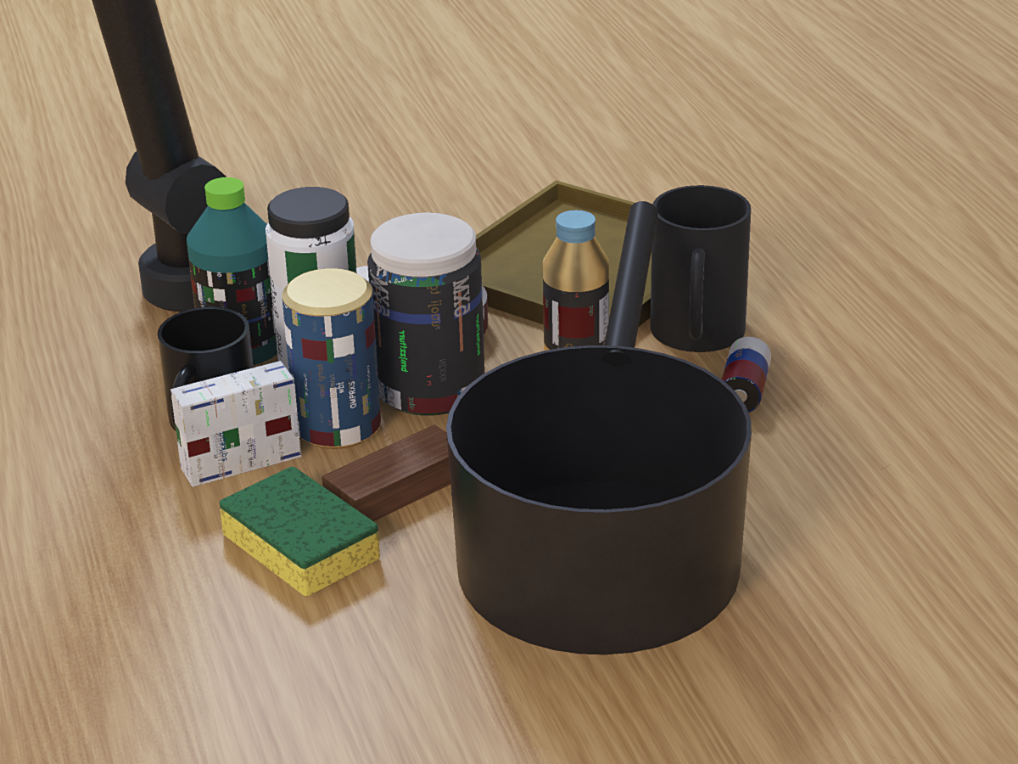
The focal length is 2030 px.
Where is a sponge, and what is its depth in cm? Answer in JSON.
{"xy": [299, 530], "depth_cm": 138.4}
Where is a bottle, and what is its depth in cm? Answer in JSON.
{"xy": [575, 284], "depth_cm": 156.4}
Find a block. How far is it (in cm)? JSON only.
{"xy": [394, 474], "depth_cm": 144.7}
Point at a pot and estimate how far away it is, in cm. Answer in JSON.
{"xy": [601, 458], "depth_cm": 146.1}
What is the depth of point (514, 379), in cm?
140.8
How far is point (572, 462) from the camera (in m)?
1.46
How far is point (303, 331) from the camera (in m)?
1.47
